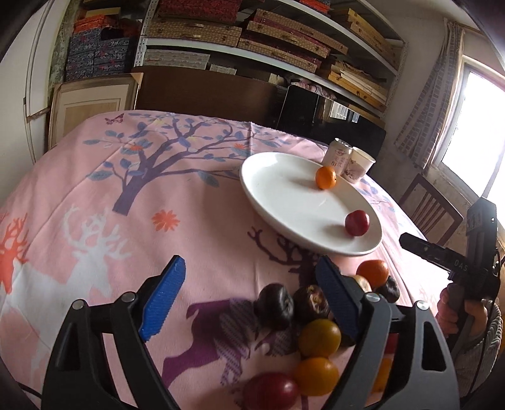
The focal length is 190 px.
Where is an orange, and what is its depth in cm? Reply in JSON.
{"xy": [326, 177], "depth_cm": 35.7}
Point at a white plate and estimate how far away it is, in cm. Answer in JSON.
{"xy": [284, 195], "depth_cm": 31.4}
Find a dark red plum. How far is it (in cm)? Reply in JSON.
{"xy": [357, 222], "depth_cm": 26.6}
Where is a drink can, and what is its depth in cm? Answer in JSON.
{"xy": [338, 155], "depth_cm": 43.7}
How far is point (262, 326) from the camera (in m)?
0.149
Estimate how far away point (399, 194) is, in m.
1.250
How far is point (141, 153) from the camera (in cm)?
30.4
